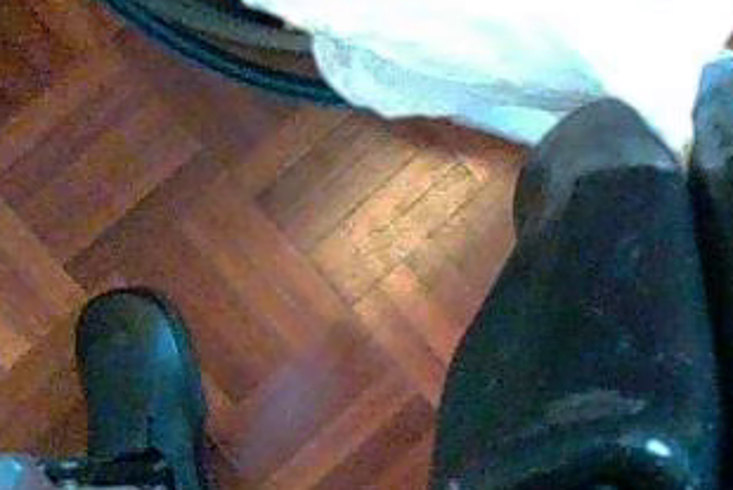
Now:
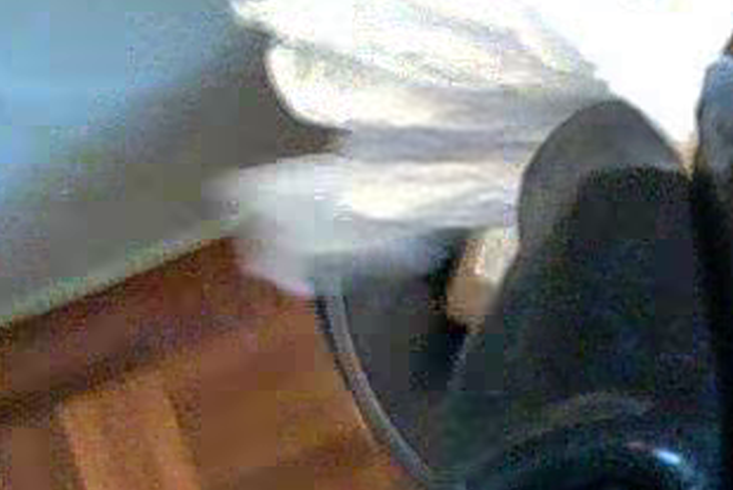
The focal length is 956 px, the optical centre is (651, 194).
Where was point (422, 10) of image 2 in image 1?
moved
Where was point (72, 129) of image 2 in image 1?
out of view
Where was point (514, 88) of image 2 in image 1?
moved
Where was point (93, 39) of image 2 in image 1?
out of view
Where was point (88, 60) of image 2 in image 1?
out of view
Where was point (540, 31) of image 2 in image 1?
moved
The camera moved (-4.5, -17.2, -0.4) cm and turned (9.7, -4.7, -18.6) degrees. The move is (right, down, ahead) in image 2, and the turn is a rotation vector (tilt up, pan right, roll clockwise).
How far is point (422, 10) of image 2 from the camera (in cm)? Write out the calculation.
Same point in image 1: it moved, so can't triangulate
Depth: about 10.7 cm
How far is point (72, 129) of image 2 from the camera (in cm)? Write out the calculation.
Same point in image 1: out of view, so can't triangulate
Depth: about 48.8 cm
